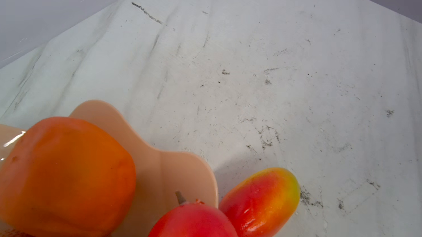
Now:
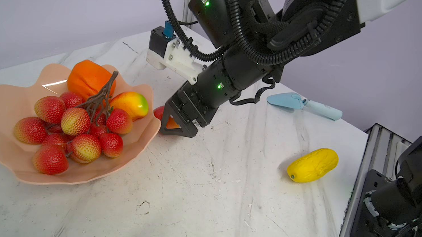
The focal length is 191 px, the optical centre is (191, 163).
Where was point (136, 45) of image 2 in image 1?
[157, 5]
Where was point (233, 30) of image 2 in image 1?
moved
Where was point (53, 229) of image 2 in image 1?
out of view
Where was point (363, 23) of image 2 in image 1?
moved
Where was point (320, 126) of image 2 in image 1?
out of view
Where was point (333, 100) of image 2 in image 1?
out of view
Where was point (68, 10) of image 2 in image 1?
out of view
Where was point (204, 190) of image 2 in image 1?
out of view
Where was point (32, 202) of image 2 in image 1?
out of view
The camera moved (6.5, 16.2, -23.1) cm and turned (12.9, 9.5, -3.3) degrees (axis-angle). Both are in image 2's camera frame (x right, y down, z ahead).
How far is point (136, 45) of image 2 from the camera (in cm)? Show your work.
Same point in image 1: (157, 5)
Lens distortion: small, but non-square pixels can throw off triangulation
Estimated depth ≈ 57.2 cm
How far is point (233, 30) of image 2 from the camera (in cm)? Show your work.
Same point in image 1: it moved, so can't triangulate
Estimated depth ≈ 22.1 cm
